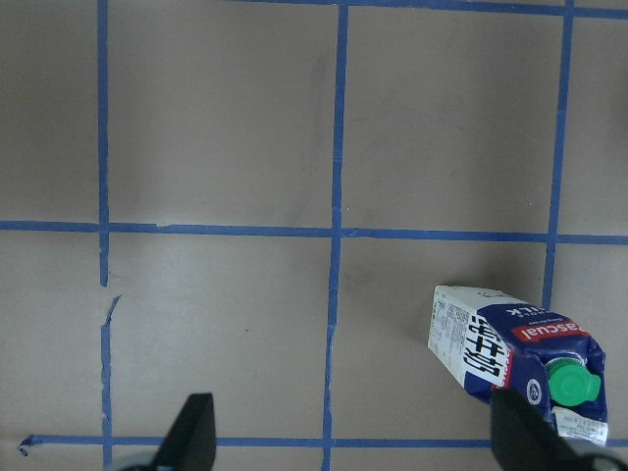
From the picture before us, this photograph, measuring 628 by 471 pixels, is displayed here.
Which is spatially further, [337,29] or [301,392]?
[301,392]

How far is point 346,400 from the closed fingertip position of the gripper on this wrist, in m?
0.373

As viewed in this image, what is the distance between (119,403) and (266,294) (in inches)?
8.01

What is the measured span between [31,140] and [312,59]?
302 mm

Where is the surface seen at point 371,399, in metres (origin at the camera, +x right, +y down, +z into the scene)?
(0.058, 0.188, 0.510)

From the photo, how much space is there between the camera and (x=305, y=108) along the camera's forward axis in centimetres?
47.3

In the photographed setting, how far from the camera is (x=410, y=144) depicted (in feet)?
1.580

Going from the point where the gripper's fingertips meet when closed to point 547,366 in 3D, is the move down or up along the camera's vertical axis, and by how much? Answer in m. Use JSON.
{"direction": "down", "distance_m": 0.036}

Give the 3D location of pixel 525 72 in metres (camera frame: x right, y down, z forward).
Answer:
(0.217, -0.169, 0.478)

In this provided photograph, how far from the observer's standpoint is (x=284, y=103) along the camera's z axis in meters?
0.472

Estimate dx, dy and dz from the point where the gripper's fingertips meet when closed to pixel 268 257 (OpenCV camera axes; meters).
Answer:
(-0.066, -0.033, 0.329)

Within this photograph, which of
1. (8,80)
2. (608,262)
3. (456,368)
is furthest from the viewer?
(608,262)

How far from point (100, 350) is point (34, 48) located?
0.321 metres

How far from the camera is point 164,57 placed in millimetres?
462

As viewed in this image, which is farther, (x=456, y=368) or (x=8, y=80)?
(x=8, y=80)

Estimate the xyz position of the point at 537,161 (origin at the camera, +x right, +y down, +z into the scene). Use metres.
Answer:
(0.234, -0.077, 0.489)

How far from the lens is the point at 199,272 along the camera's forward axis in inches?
19.18

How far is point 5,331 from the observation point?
48.6cm

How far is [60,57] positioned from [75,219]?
16.5cm

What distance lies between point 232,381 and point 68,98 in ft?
1.129

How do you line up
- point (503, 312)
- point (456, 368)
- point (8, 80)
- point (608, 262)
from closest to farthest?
point (503, 312) → point (456, 368) → point (8, 80) → point (608, 262)

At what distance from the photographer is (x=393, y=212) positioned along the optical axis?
489 mm

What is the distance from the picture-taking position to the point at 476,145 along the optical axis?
48.4cm

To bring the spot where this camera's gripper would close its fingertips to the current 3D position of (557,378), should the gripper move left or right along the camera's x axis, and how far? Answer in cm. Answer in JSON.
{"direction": "right", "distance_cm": 15.4}

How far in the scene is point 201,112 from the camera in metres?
0.470

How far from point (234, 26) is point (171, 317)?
31.2 centimetres
